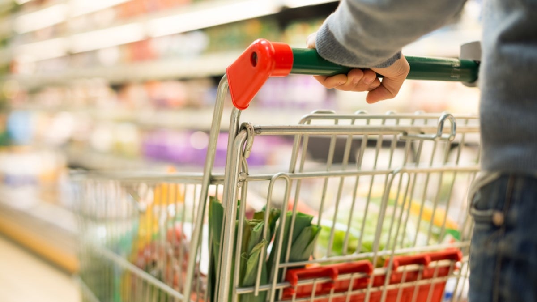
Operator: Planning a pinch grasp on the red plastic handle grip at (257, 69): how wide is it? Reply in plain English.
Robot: From the image, the width of the red plastic handle grip at (257, 69) is estimated at 2.1 inches.
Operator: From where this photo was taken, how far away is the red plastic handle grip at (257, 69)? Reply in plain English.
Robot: Judging by eye, the red plastic handle grip at (257, 69) is 39.4 inches from the camera.
